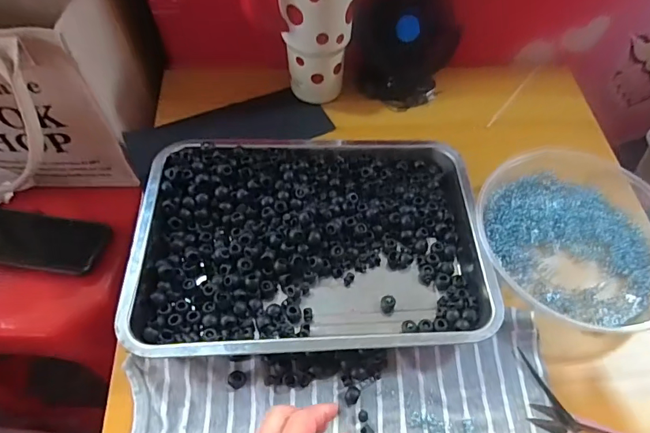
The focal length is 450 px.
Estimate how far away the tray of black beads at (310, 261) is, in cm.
47.0
